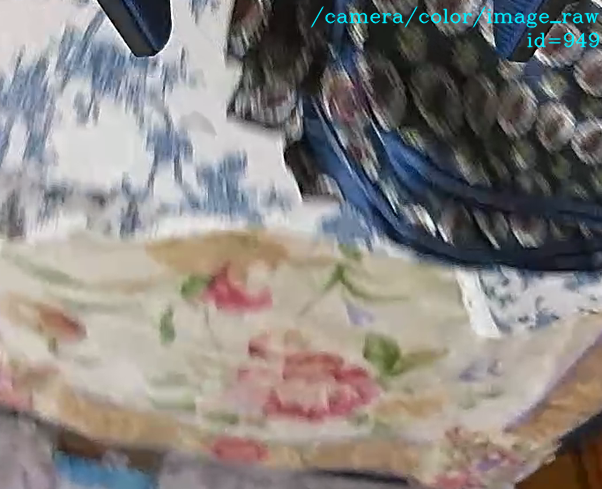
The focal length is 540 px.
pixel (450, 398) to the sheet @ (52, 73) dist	95cm
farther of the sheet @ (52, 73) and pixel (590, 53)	The sheet @ (52, 73)
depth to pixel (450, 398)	97cm
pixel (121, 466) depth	154cm
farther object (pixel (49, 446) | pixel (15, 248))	Pixel (49, 446)
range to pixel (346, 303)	74cm
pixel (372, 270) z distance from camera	68cm
